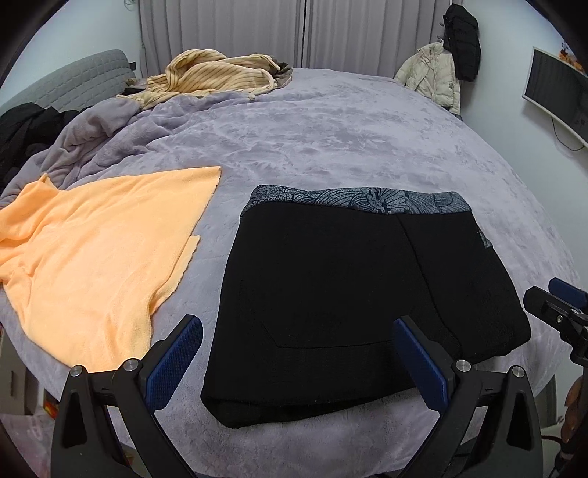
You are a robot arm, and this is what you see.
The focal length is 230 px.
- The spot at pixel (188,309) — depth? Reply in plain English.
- 19.0 cm from the camera.
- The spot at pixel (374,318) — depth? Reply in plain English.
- 14.1 cm from the camera.
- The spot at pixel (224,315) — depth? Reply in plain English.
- 14.8 cm from the camera.
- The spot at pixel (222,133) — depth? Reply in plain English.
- 43.2 cm from the camera.
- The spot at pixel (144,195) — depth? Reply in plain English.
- 30.6 cm from the camera.
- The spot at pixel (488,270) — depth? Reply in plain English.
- 16.1 cm from the camera.
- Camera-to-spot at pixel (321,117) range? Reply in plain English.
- Roughly 47.4 cm.
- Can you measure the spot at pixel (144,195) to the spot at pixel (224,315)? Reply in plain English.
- It comes to 28.9 cm.
